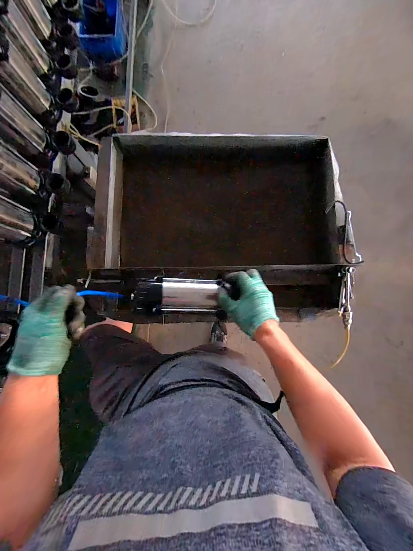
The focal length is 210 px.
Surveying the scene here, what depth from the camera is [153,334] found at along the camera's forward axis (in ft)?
4.302

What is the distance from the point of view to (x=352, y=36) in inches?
51.37

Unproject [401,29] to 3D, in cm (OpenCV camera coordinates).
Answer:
(111.6, -140.3, 118.3)

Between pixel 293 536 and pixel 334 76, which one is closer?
pixel 293 536

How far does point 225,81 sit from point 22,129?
1665mm

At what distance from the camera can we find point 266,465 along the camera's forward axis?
0.216 metres

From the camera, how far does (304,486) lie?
207 mm

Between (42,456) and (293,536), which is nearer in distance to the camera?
(293,536)

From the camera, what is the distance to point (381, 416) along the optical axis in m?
1.306

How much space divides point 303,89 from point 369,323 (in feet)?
5.713

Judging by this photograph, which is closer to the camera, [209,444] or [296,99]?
[209,444]

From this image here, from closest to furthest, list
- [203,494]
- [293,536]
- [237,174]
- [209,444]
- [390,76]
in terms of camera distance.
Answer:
[293,536]
[203,494]
[209,444]
[237,174]
[390,76]

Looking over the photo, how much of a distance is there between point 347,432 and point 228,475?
0.697 ft

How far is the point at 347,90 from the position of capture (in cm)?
144.2

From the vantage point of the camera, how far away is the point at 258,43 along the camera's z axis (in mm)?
1449

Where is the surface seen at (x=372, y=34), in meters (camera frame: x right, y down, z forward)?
(1.005, -1.462, 1.255)

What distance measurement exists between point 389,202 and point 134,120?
1.812m

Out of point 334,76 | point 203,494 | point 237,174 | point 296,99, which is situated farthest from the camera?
point 296,99

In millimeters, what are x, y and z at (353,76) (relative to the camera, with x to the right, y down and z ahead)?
(989, -1337, 1394)

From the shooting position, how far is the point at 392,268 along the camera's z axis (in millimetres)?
1355

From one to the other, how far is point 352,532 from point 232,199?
2.699 ft

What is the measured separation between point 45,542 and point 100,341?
0.506 metres

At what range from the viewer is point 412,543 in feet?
0.633
